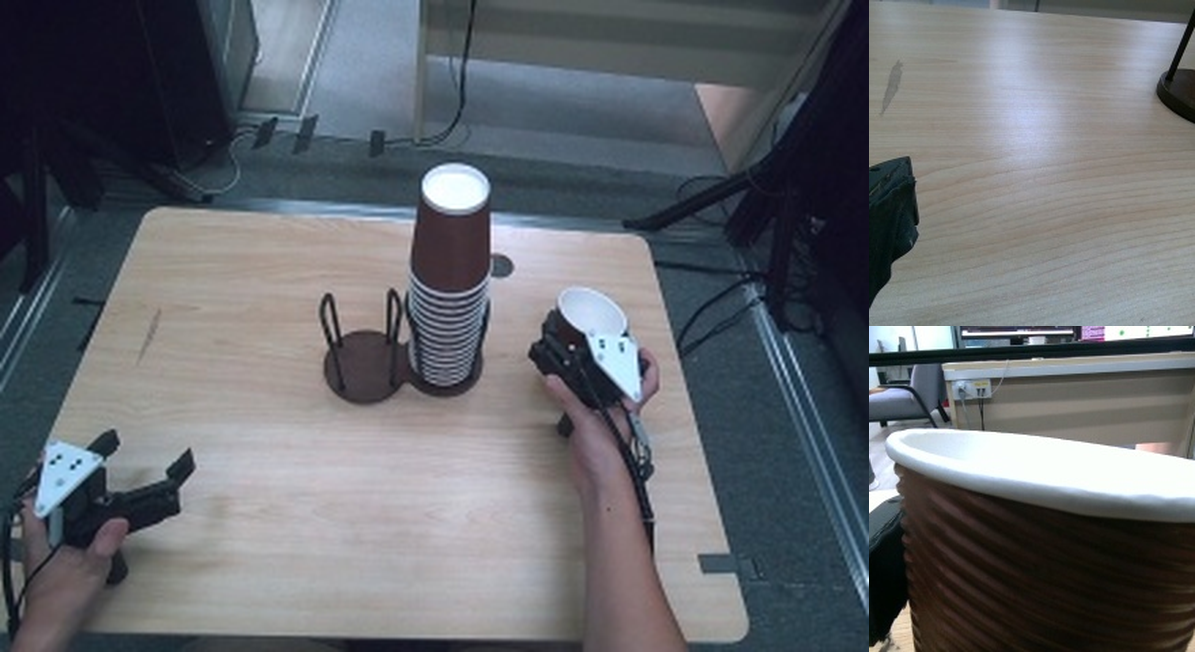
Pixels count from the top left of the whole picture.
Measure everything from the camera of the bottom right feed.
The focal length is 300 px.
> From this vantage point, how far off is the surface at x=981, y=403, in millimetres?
It's 1336 millimetres away.
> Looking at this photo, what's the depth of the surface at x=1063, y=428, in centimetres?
It's roughly 144.3 centimetres from the lens.
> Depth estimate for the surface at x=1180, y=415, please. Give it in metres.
1.477 metres, roughly.
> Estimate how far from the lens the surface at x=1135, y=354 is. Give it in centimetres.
Roughly 131.7 centimetres from the viewpoint.
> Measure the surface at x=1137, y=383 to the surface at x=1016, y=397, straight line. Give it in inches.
Straight line: 22.7 inches.
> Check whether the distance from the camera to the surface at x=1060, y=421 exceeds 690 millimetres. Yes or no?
yes
